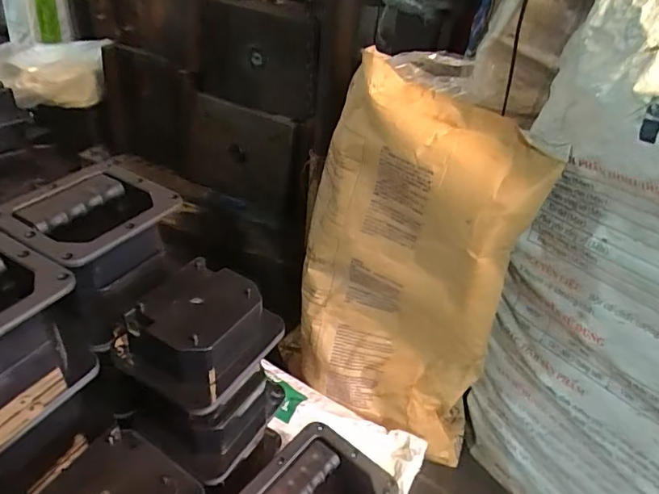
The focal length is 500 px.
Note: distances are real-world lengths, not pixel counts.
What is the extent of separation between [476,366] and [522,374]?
7.0 centimetres

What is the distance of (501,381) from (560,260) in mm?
260

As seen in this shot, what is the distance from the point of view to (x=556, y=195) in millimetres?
670

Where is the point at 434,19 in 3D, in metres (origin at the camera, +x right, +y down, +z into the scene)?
(0.228, -0.493, 1.079)

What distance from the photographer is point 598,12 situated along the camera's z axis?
0.570 meters

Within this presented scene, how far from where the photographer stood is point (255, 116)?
51.01 inches

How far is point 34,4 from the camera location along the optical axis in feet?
6.361

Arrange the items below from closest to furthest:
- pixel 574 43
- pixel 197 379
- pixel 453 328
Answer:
pixel 197 379 → pixel 574 43 → pixel 453 328

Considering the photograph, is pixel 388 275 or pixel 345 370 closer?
pixel 388 275

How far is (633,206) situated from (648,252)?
57 millimetres

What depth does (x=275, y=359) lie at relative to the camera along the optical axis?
0.971 metres

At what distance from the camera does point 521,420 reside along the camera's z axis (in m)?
0.807

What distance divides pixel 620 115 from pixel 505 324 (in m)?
0.375

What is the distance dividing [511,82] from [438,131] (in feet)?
0.793

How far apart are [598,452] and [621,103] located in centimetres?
47.1

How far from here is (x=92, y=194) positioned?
1.808 ft

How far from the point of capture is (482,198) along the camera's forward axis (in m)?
0.640

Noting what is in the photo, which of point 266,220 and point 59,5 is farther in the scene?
point 59,5

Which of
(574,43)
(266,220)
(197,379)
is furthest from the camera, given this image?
(266,220)

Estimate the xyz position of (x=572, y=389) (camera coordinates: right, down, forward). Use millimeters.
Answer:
(342, 201, 702)

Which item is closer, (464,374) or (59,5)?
(464,374)

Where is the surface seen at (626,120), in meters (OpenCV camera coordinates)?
(0.319, -0.136, 0.535)

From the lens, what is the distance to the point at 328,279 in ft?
2.823
